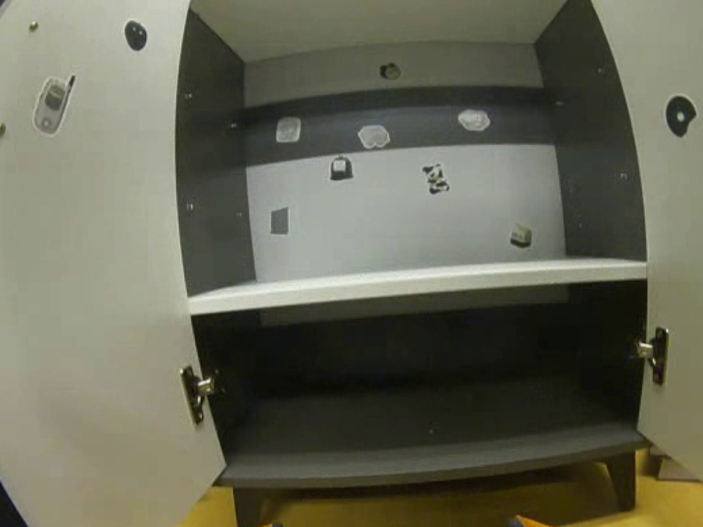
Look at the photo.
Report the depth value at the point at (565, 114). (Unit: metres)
0.53 m
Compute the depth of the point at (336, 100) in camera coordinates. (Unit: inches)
25 in
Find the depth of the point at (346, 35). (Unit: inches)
23 in
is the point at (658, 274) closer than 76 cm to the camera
yes
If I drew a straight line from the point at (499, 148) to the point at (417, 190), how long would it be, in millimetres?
146 mm
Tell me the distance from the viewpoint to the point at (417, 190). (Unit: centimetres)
63 cm
